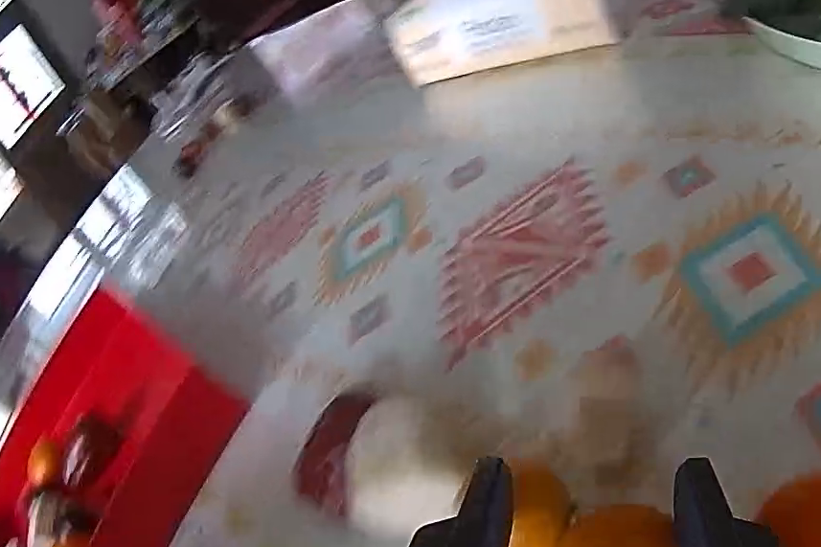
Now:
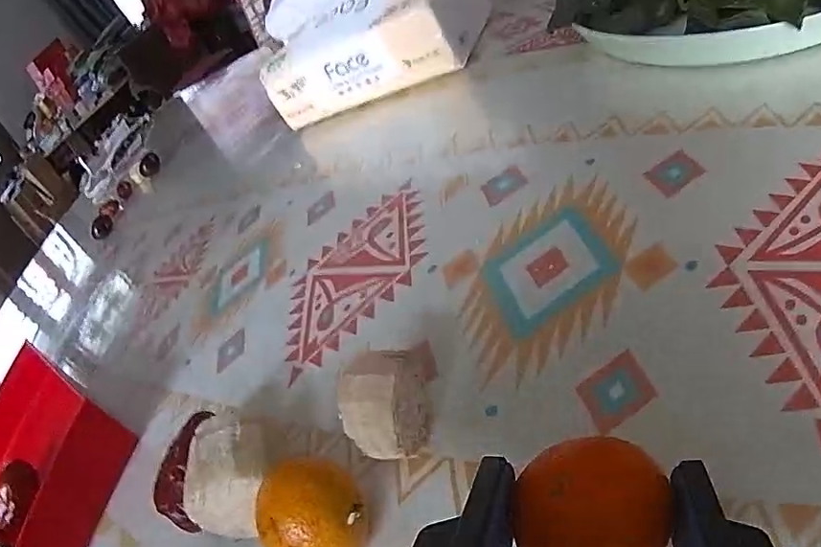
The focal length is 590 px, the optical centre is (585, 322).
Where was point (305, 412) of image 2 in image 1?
[475, 398]
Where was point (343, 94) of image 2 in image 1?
[481, 54]
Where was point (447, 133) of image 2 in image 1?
[609, 112]
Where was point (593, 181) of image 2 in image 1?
[787, 188]
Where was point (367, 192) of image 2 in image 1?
[523, 163]
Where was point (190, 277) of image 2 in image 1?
[303, 232]
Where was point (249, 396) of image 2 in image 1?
[397, 372]
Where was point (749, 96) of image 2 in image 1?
out of view
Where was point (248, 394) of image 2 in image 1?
[396, 370]
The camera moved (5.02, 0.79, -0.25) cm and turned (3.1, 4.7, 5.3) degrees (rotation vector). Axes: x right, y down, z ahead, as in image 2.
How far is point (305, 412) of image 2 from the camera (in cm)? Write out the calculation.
Same point in image 1: (475, 398)
Lens distortion: too large to triangulate
Depth ≈ 19.2 cm
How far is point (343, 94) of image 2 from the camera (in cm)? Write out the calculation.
Same point in image 1: (481, 54)
Lens distortion: too large to triangulate
Depth ≈ 33.4 cm
